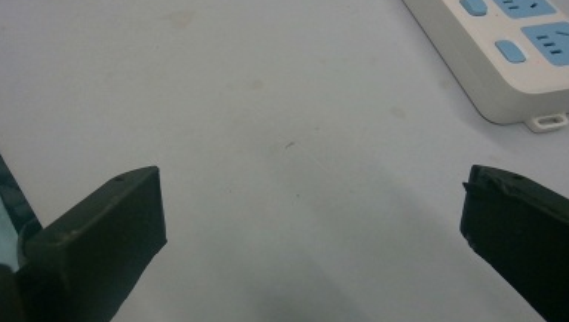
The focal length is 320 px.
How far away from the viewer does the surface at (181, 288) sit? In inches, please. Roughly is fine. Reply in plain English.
6 inches or so.

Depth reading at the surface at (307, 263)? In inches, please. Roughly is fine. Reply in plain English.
I'd estimate 6 inches.

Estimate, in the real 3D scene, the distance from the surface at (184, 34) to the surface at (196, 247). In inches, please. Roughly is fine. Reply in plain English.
It comes to 6 inches.

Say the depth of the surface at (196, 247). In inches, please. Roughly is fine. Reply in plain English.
Depth: 6 inches.

